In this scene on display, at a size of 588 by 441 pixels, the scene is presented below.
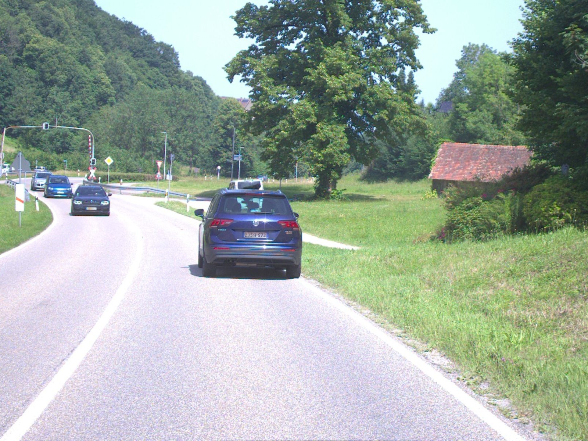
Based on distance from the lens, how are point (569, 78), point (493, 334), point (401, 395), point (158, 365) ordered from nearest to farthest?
1. point (401, 395)
2. point (158, 365)
3. point (493, 334)
4. point (569, 78)

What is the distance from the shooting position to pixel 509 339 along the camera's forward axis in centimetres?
1200

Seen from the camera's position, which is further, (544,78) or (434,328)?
(544,78)

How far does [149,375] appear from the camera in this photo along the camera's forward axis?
35.1 ft

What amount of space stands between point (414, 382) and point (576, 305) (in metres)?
4.03

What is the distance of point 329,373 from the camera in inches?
427

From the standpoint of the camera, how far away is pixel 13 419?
8681mm

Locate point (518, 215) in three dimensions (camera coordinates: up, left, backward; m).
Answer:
(0.12, -5.25, -29.34)

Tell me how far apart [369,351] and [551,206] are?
55.4ft

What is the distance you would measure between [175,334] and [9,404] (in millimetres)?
4680

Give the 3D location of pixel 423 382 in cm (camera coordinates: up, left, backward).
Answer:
(-134, -108, -1045)

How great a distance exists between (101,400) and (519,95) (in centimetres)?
2333

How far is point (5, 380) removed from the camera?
34.0 feet

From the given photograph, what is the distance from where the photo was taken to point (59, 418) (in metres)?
8.51

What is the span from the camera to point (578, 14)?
95.6ft

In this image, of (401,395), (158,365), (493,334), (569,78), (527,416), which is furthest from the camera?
(569,78)

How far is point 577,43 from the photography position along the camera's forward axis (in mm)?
27457

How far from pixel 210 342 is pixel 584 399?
200 inches

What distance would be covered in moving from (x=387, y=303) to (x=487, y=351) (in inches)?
213

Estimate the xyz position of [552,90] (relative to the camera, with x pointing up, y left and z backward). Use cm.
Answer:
(310, -621, -3022)

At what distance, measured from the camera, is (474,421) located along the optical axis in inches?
341

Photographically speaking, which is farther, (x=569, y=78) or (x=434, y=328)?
(x=569, y=78)

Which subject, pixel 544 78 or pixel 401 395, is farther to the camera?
pixel 544 78
